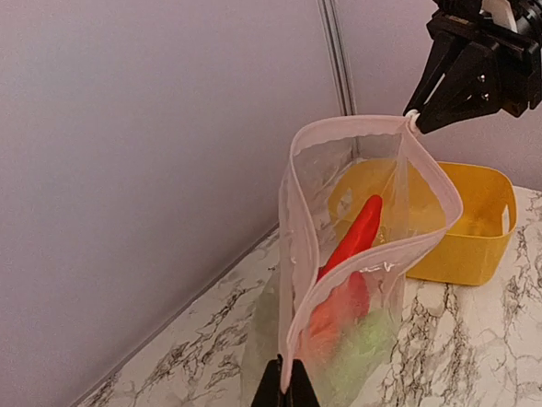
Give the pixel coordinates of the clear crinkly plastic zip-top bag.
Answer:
(300,286)

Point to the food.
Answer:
[351, 296]

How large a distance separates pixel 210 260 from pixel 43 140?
1.250 ft

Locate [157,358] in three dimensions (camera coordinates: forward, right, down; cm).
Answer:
(46.1, -19.5, 26.2)

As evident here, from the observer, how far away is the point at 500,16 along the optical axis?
154 millimetres

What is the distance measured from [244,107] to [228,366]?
0.474 meters

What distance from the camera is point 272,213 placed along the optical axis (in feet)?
2.342

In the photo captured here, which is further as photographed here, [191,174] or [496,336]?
[191,174]

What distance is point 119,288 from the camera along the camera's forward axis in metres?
0.475

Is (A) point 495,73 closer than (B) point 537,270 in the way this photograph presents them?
Yes

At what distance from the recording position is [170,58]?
0.474m

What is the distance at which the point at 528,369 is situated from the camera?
0.268 metres

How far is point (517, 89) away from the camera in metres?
0.173

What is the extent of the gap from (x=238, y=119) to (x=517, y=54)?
0.512m

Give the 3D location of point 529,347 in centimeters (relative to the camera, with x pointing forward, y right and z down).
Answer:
(29.2, 35.6, 19.8)

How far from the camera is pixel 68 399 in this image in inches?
15.71

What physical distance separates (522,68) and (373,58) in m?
0.649

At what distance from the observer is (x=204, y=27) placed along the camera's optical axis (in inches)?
19.84

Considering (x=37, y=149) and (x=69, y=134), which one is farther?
(x=69, y=134)
